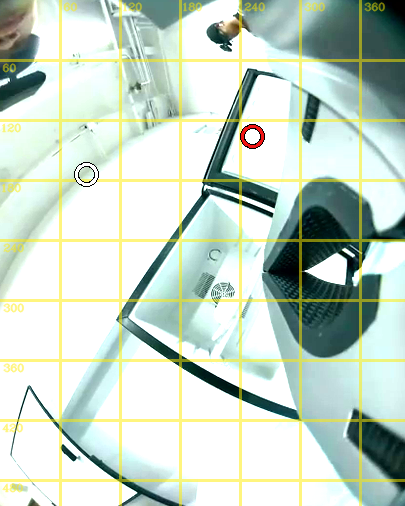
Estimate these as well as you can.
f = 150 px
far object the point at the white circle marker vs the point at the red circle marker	The point at the white circle marker.
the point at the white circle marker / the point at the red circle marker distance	2.06 m.
